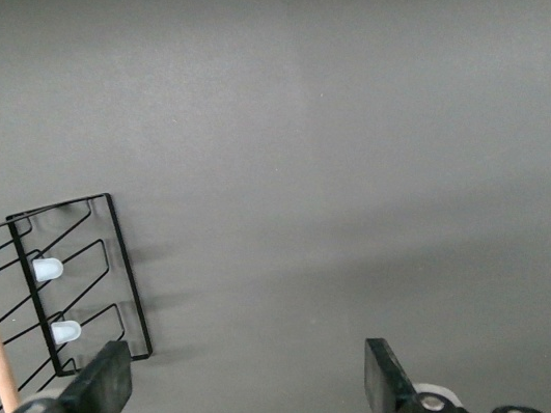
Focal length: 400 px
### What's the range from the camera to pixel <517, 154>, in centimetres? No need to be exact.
50 centimetres.

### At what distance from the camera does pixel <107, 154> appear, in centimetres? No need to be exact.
49 centimetres.

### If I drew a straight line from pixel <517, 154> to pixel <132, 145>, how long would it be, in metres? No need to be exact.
0.48 metres.

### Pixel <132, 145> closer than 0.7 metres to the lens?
Yes.

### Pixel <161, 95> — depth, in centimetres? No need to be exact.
48 centimetres.

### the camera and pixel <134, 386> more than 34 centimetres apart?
Yes.

